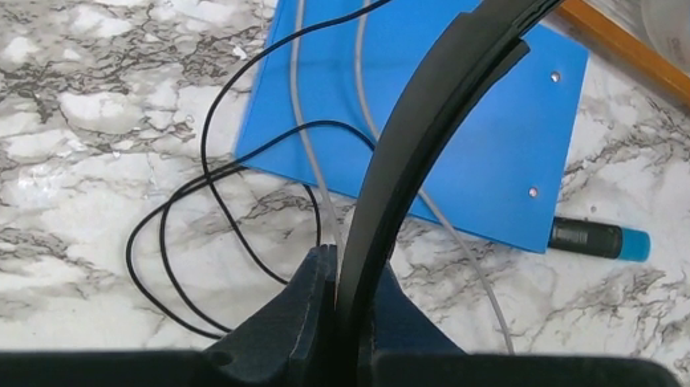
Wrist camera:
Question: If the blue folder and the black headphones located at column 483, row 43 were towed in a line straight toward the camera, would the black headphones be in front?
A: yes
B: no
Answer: A

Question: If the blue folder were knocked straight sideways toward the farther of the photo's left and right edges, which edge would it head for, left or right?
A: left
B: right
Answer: A

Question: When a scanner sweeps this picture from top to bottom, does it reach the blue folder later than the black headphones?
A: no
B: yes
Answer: B

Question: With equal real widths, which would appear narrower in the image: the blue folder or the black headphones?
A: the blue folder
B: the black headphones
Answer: A

